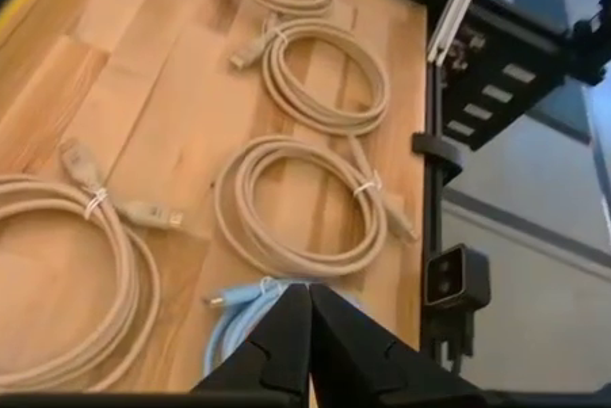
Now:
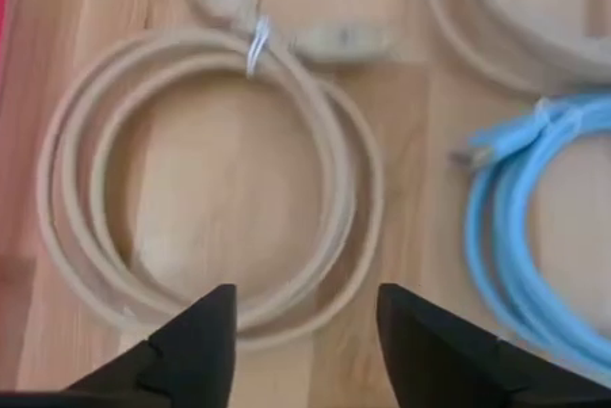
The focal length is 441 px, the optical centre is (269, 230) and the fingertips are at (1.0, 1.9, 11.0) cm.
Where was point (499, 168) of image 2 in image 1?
[235, 315]
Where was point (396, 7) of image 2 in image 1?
[195, 203]
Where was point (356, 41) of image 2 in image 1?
[160, 216]
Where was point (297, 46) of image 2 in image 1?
[122, 210]
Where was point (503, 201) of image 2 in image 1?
[228, 335]
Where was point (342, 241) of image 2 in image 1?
[117, 339]
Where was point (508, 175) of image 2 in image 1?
[236, 319]
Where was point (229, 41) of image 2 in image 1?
[78, 195]
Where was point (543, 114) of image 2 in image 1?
[262, 284]
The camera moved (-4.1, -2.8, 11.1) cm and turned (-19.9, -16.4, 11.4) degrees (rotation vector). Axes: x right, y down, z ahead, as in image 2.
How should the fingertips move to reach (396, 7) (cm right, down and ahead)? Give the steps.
In image 1: (195, 203)
Lens distortion: small
Corrected for the turn = (195, 203) rotated by (19.9, 16.4, -11.4) degrees = (301, 44)
Disparity in x = 301 - 396 = -95 px
Pixels from centre = 301 - 269 = 32 px
Depth = (focal length · move right - pixels from centre · move ahead) / disparity = (441 · (-4.1) - 32 · 11.1) / (-95) = (-1808.1 - 355.2) / (-95) = -2163.3 / (-95) = 22.8 cm
Right of the camera = (x - centre x) · depth / focal length = (396 - 269) · 22.8 / 441 = 6.6 cm
Down from the camera = (y - centre y) · depth / focal length = (7 - 230) · 22.8 / 441 = -11.5 cm
From the fingertips = (right, down, depth) - fingertips = (6.6, -11.5, 22.8) - (1.0, 1.9, 11.0) = (5.6, -13.4, 11.8) cm
If I closed now, would that point be between the fingertips? no
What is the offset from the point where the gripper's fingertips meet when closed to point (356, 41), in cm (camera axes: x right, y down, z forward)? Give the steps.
In image 1: (160, 216)
Lens distortion: small
Corrected for the turn = (160, 216) rotated by (19.9, 16.4, -11.4) degrees = (269, 68)
Disparity in x = 269 - 356 = -87 px
Pixels from centre = 269 - 269 = 0 px
Depth = (focal length · move right - pixels from centre · move ahead) / disparity = (441 · (-4.1) - 0 · 11.1) / (-87) = (-1808.1 - 0) / (-87) = -1808.1 / (-87) = 20.8 cm
Right of the camera = (x - centre x) · depth / focal length = (356 - 269) · 20.8 / 441 = 4.1 cm
Down from the camera = (y - centre y) · depth / focal length = (41 - 230) · 20.8 / 441 = -8.9 cm
From the fingertips = (right, down, depth) - fingertips = (4.1, -8.9, 20.8) - (1.0, 1.9, 11.0) = (3.1, -10.8, 9.8) cm
If I closed now, would that point be between the fingertips? no
